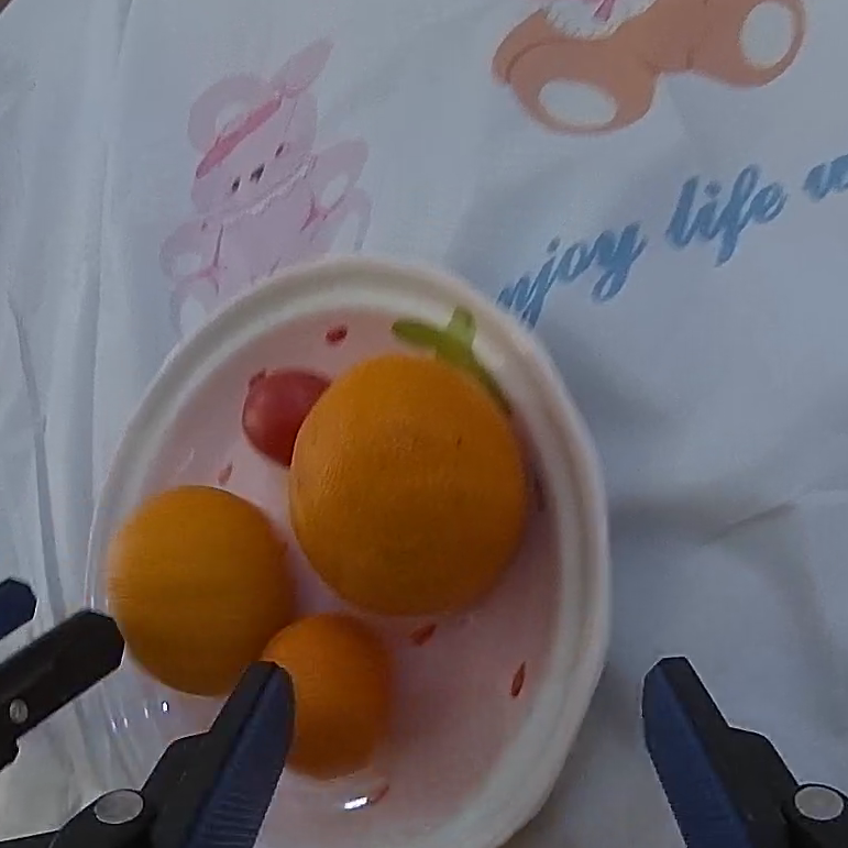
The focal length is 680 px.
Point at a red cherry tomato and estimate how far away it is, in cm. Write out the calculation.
Location: (277, 400)
Endpoints: (257, 451), (296, 370)
Span in pixels = √((296 − 257)² + (451 − 370)²) = 90 px
Physical span ≈ 2.8 cm
Depth = focal length × physical span / span in pixels = 680 × 2.8 / 90 = 21.2 cm
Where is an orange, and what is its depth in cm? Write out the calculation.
Location: (406, 485)
Endpoints: (408, 355), (408, 614)
Span in pixels = 614 − 355 = 259 px
Physical span ≈ 5.9 cm
Depth = focal length × physical span / span in pixels = 680 × 5.9 / 259 = 15.5 cm
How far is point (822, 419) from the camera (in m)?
0.135
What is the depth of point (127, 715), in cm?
21.3
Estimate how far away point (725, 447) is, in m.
0.146
